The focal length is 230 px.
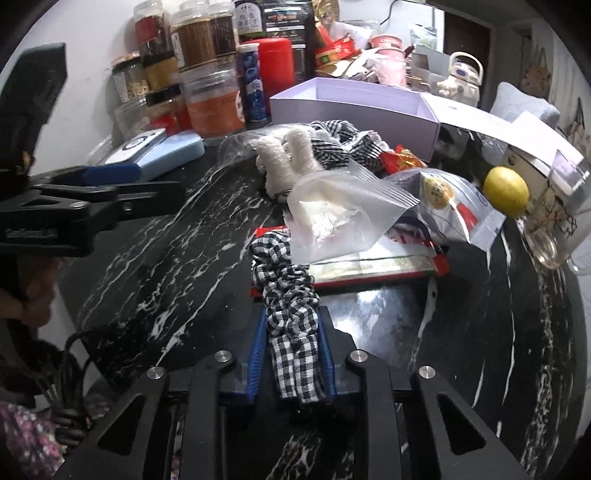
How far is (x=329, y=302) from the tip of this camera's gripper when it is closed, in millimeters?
24

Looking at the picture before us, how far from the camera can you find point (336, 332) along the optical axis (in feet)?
0.31

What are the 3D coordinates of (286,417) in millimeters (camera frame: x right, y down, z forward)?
(-3, 86, 95)

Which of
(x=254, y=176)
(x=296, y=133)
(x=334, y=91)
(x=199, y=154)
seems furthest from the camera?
(x=334, y=91)

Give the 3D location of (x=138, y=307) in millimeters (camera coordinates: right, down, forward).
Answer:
(-115, 41, 140)

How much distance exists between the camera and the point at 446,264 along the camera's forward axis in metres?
0.13

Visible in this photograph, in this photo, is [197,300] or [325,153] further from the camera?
[325,153]

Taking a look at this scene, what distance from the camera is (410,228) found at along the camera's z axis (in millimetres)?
148

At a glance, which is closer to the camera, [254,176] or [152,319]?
[152,319]

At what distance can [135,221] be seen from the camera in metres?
0.20

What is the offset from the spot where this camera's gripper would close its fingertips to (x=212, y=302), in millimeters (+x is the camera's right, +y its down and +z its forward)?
(-53, -3, 12)

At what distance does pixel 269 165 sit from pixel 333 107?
147mm

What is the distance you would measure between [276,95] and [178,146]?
15.3 centimetres

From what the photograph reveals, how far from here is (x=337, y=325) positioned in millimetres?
127

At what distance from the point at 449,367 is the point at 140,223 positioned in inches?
11.45

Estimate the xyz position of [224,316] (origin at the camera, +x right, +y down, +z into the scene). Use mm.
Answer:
(-42, 41, 134)

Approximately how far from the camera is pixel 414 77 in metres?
0.43

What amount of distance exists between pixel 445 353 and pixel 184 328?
0.544 ft

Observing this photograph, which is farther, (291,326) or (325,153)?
(325,153)

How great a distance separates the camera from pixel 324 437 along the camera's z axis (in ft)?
0.28

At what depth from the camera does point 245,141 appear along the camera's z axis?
21.5 centimetres

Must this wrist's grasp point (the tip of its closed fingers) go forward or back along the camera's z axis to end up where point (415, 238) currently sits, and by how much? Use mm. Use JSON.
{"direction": "forward", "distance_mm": 20}

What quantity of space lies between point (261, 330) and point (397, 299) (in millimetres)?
89

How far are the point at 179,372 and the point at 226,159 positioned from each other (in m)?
0.25

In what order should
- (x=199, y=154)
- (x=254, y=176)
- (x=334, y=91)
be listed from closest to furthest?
(x=254, y=176) → (x=199, y=154) → (x=334, y=91)

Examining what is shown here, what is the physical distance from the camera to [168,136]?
0.28m

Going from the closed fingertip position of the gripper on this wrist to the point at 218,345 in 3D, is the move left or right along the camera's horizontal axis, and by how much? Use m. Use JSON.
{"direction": "left", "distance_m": 0.044}
